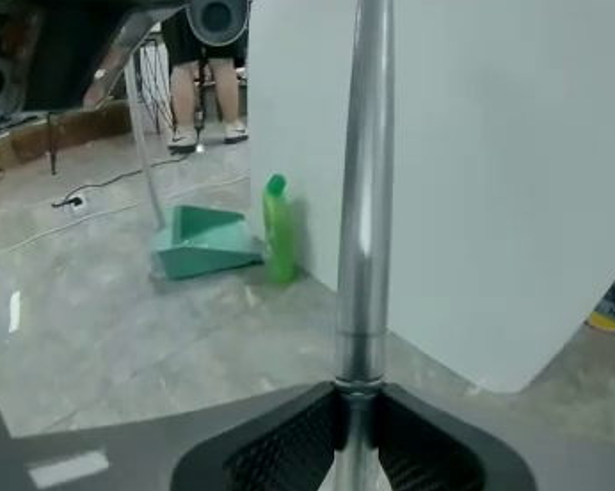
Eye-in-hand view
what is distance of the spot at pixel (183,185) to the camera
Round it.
Maybe 119 centimeters.
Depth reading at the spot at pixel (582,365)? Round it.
Roughly 35 centimeters from the viewpoint.
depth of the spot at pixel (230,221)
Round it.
Maybe 87 centimeters.
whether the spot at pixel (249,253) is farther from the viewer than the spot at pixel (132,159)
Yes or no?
no
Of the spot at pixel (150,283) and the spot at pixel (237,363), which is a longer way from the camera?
I think the spot at pixel (150,283).
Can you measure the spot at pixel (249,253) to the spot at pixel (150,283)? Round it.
Just about 26 centimeters.
